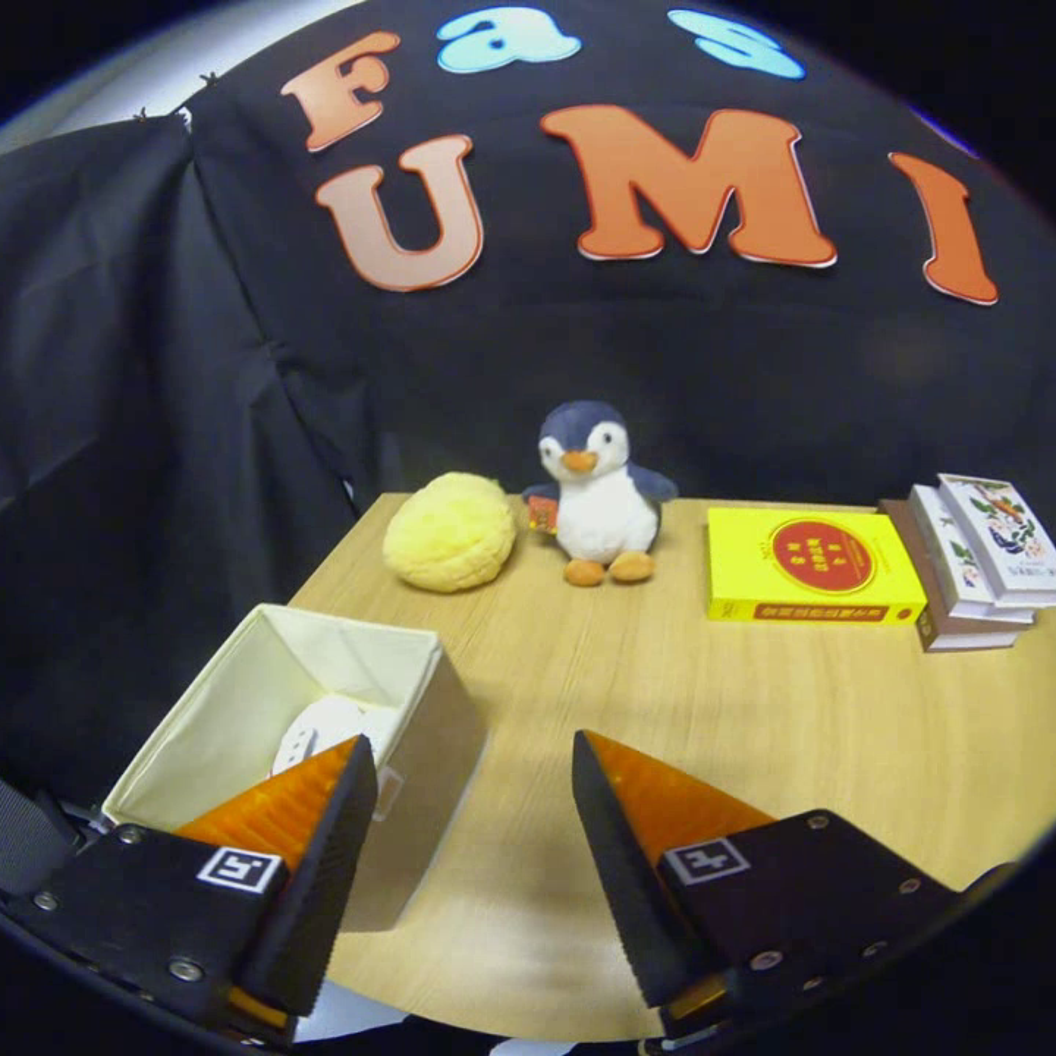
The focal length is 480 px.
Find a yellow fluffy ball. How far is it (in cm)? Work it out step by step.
Location: (452, 531)
Endpoints: (394, 513), (510, 554)
Apparent span = √((510 − 394)² + (554 − 513)²) = 123 px
Physical span ≈ 15.0 cm
Depth = focal length × physical span / apparent span = 480 × 15.0 / 123 = 58.5 cm
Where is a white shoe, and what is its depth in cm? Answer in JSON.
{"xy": [323, 726], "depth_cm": 41.2}
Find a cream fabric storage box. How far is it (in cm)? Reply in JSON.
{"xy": [407, 735], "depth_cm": 27.1}
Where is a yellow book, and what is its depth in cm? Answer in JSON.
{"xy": [813, 563], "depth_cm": 43.3}
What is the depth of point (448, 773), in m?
0.334
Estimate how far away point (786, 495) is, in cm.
64.3
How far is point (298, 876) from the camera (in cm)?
6.7
